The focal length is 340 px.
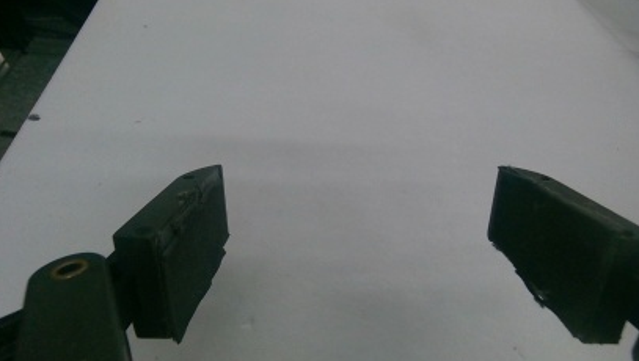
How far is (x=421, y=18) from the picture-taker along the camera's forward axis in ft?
0.860

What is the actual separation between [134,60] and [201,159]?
0.271ft

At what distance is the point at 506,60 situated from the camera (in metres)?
0.245

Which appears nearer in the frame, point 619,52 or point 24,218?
point 24,218

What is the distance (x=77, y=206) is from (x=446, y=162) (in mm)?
168

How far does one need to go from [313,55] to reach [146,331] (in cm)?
18.4

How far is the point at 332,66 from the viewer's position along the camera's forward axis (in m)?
0.208

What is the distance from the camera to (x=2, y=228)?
0.125m

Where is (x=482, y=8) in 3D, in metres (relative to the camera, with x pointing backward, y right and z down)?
(-0.297, 0.144, -0.152)

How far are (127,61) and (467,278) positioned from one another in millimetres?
203

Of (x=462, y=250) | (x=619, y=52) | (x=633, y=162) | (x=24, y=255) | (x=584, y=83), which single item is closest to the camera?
(x=24, y=255)

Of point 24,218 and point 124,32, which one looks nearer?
point 24,218

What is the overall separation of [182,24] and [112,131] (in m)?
0.096

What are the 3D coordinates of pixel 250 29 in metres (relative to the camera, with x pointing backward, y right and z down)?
(-0.222, -0.045, -0.099)

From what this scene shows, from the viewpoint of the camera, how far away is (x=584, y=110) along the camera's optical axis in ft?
0.734

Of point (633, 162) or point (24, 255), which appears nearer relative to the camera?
point (24, 255)

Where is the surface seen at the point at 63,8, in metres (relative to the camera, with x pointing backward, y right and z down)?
(-1.117, -0.838, -0.564)

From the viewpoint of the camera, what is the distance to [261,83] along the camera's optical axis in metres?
0.192

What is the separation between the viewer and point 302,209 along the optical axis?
0.486 feet

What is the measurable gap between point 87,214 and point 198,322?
0.062 m

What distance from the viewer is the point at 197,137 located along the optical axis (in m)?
0.164

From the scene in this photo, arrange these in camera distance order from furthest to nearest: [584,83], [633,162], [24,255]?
[584,83], [633,162], [24,255]

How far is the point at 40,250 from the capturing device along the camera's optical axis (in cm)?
12.2
